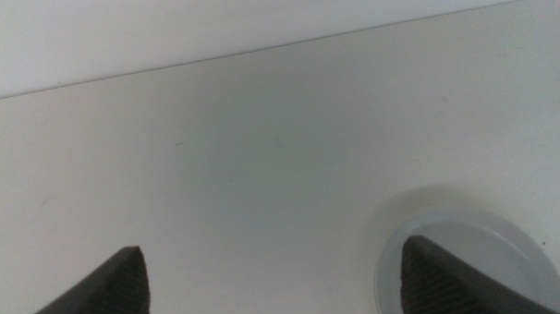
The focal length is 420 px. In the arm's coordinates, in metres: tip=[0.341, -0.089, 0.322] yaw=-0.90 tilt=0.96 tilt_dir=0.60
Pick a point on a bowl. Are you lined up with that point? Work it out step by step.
Bowl: at (495, 245)
Spot straight below the gripper: below the picture
Gap right in the picture ≈ 0.259 m
Gap up in the picture ≈ 0.120 m
Picture right, in the arm's axes = (cos(yaw), sin(yaw)) = (cos(-0.90), sin(-0.90)) = (0.622, -0.783)
Picture up, in the arm's axes = (-sin(yaw), cos(yaw)) = (0.783, 0.622)
Move = gap right × picture right + gap up × picture up = 0.259 × (0.622, -0.783) + 0.120 × (0.783, 0.622) = (0.255, -0.128) m
New position = tip + move = (0.341, -0.089) + (0.255, -0.128) = (0.596, -0.217) m
Length of the move = √(0.255² + (-0.128)²) = 0.285 m
Lined up (within 0.02 m)? 0.285 ≥ 0.02, so no
